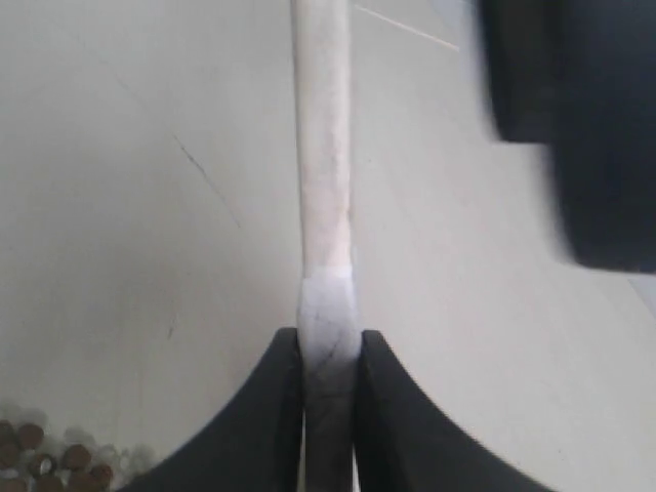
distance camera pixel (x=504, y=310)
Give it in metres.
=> approximately 0.322 metres
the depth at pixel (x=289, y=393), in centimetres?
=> approximately 8.8 centimetres
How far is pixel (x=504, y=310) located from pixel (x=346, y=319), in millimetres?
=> approximately 254 millimetres
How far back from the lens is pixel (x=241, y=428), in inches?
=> approximately 3.0 inches
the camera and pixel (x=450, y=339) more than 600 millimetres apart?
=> no
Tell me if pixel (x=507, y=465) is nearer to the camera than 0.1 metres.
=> yes
